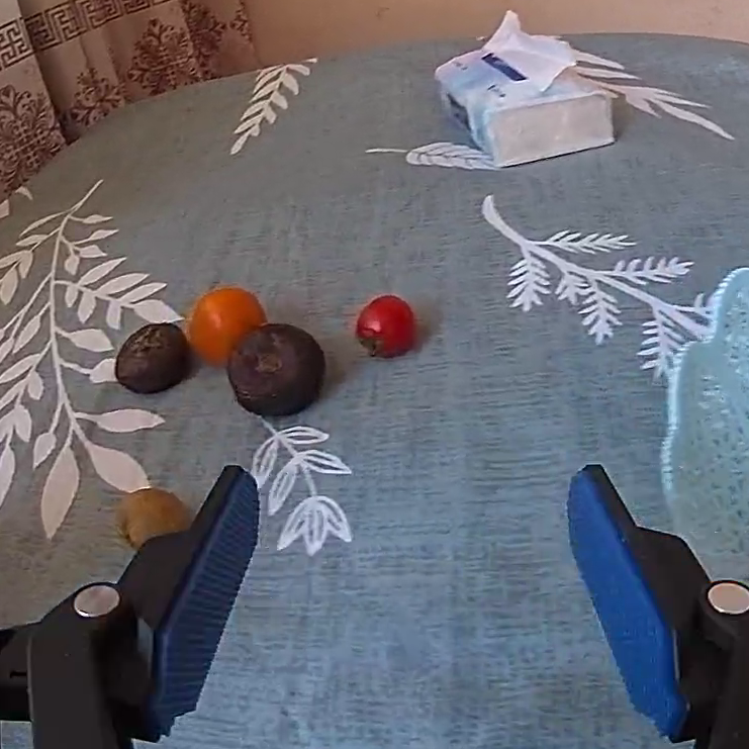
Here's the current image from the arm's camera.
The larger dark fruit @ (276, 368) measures 4 cm across.
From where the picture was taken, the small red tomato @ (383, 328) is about 27 cm away.
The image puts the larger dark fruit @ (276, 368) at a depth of 26 cm.
